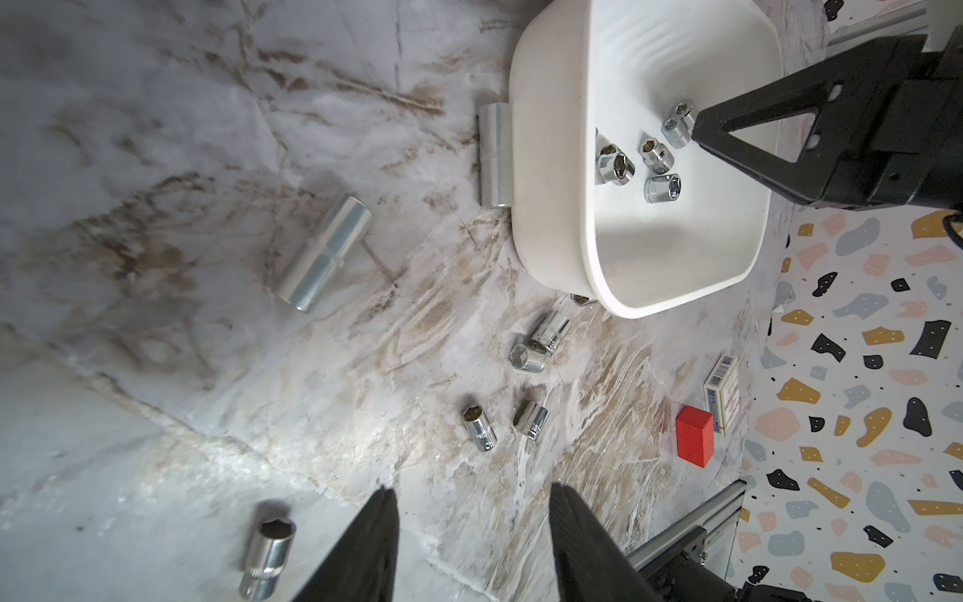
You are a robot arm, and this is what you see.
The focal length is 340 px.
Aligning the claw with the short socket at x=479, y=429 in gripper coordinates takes 0.1 in right and 2.3 in down.
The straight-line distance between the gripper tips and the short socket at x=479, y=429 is 4.0 in.
